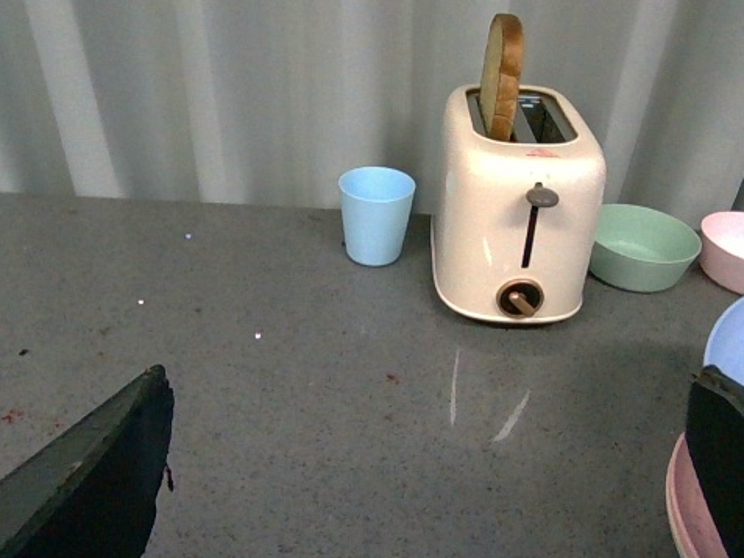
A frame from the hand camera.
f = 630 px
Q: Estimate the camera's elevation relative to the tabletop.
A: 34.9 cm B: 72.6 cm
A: A
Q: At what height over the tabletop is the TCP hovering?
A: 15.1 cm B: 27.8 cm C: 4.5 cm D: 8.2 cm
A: B
